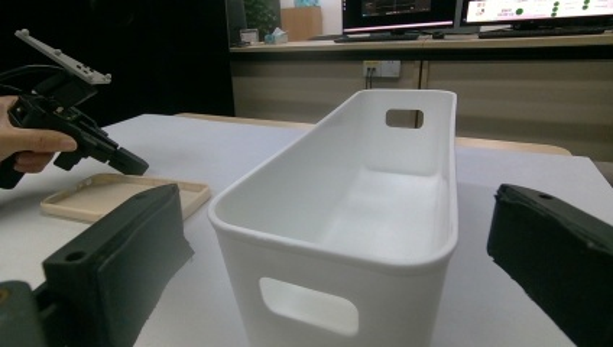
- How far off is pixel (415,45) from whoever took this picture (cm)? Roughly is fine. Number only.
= 117
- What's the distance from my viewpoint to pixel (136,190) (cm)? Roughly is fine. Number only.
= 38
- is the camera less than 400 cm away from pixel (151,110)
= yep
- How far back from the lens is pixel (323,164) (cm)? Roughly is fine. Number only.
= 25
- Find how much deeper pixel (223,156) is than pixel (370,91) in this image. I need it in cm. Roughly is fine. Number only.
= 11
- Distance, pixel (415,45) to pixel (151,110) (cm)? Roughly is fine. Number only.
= 133
